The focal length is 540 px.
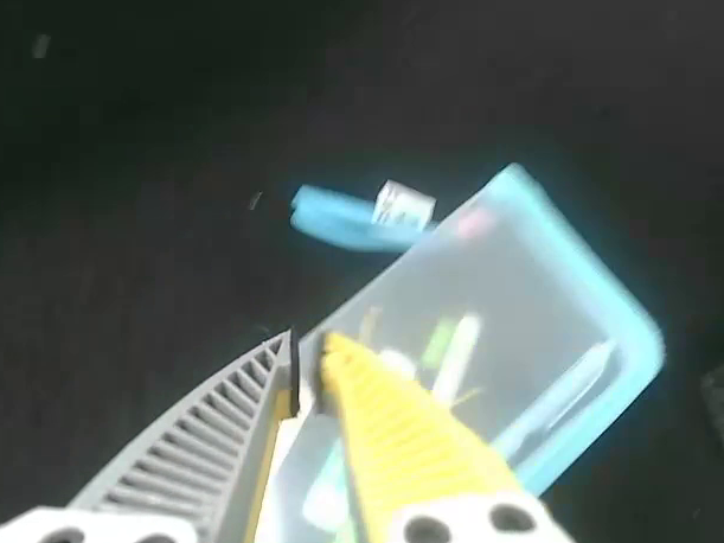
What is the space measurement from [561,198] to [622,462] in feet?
0.472

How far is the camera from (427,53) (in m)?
0.346

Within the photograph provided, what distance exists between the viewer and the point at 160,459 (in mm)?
87

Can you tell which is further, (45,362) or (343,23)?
(343,23)

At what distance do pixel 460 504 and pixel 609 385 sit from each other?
231 mm

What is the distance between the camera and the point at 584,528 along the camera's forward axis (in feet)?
0.847

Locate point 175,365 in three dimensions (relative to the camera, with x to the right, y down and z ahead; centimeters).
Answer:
(-9.6, 4.8, 27.6)

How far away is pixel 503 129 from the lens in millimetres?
329

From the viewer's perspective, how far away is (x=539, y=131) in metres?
0.329

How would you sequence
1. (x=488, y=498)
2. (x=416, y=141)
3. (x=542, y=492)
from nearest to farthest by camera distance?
1. (x=488, y=498)
2. (x=542, y=492)
3. (x=416, y=141)

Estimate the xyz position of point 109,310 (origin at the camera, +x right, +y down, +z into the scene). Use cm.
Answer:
(-13.5, 2.1, 28.6)

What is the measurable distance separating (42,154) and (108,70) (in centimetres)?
6.8

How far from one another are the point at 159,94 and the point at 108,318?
0.470ft

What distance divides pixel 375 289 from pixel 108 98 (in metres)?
0.204

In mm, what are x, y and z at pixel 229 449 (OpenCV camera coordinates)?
(-23, 30, 92)

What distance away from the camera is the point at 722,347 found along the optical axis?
0.289 m

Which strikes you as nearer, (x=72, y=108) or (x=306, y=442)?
(x=306, y=442)

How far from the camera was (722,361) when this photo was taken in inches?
11.28

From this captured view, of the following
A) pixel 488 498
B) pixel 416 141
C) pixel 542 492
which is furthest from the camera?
pixel 416 141

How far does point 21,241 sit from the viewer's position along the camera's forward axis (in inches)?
11.75

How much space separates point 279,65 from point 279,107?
0.031 meters

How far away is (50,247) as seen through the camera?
29.8cm
